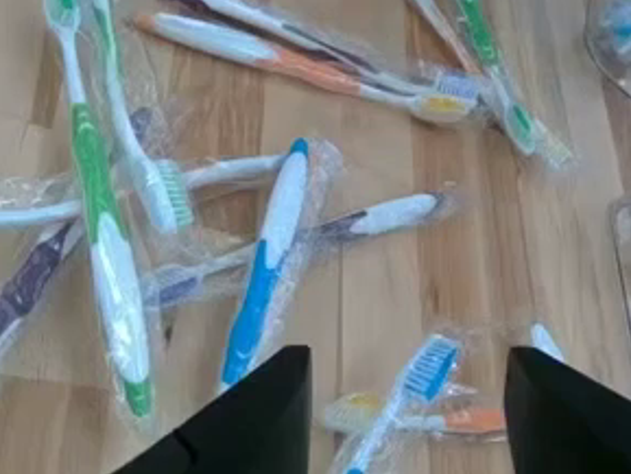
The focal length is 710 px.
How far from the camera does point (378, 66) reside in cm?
39.0

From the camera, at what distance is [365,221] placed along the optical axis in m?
0.337

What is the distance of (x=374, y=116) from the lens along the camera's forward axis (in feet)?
1.238

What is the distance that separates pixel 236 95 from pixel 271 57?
0.028 meters

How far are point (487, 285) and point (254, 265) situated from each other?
0.144 metres

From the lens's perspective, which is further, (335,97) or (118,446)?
(335,97)

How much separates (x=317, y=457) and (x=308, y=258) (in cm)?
8.5

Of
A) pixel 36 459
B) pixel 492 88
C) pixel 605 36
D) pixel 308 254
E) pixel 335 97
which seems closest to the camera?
pixel 36 459

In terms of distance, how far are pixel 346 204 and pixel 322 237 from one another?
0.091ft

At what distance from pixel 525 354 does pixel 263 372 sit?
1.50 inches

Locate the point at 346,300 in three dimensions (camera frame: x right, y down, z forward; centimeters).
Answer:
(1.4, 2.9, 31.9)

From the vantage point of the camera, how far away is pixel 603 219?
44.2cm

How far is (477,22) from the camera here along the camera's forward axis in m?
0.450

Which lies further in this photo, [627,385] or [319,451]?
[627,385]

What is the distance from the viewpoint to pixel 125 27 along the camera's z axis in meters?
0.322

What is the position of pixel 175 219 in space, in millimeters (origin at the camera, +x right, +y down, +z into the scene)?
(-52, -6, 269)

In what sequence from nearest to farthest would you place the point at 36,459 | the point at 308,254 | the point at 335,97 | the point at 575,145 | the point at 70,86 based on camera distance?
the point at 36,459, the point at 70,86, the point at 308,254, the point at 335,97, the point at 575,145

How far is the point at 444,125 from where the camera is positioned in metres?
0.404

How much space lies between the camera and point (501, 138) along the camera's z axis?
423 mm

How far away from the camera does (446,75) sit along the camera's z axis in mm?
401

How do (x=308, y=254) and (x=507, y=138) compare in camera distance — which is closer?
(x=308, y=254)

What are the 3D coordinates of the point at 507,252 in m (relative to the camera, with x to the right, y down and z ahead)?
(0.106, 0.008, 0.386)

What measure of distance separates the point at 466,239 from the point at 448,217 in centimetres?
1.5
